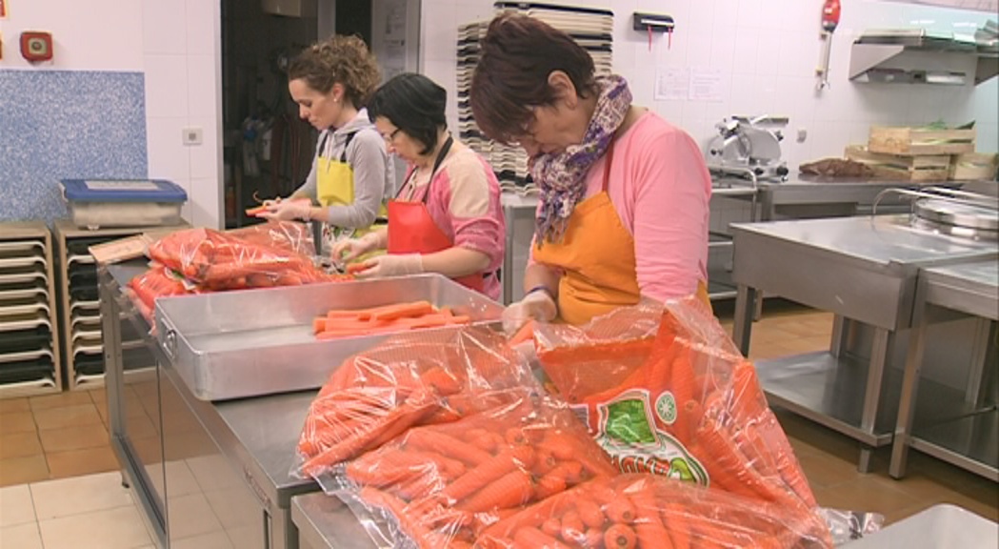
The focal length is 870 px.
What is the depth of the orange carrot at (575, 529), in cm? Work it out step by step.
Endpoints: (572, 511), (577, 545)
True size ≈ 3.8 cm
Size in the image = √((577 − 572)² + (545 − 511)²) = 34 px
Depth = focal length × true size ÷ size in the image = 870 × 3.8 ÷ 34 = 97.2 cm
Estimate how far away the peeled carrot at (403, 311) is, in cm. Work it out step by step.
Endpoints: (372, 316), (435, 307)
True size ≈ 14.6 cm
Size in the image = √((435 − 372)² + (316 − 307)²) = 64 px
Depth = focal length × true size ÷ size in the image = 870 × 14.6 ÷ 64 = 198.5 cm
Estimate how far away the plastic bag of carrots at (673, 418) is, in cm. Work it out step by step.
Endpoints: (534, 327), (814, 506)
True size ≈ 41.6 cm
Size in the image = √((814 − 534)² + (506 − 327)²) = 332 px
Depth = focal length × true size ÷ size in the image = 870 × 41.6 ÷ 332 = 109.0 cm
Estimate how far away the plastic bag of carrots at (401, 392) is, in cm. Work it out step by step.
Endpoints: (296, 448), (525, 361)
True size ≈ 37.0 cm
Size in the image = √((525 − 296)² + (448 − 361)²) = 245 px
Depth = focal length × true size ÷ size in the image = 870 × 37.0 ÷ 245 = 131.4 cm
